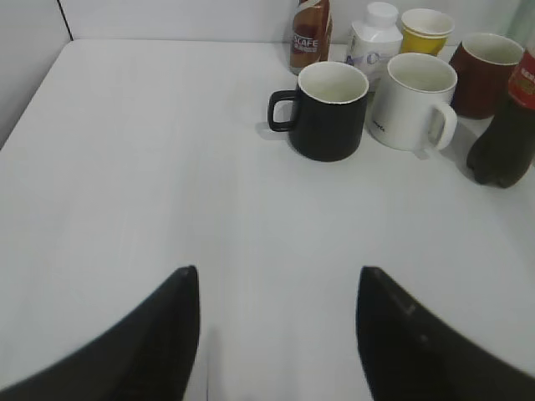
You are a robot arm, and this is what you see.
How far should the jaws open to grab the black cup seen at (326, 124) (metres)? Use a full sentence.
A grasp on the black cup seen at (326, 124) requires a jaw opening of about 0.109 m.
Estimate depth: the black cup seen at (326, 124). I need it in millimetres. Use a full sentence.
The distance from the camera to the black cup seen at (326, 124) is 450 mm.
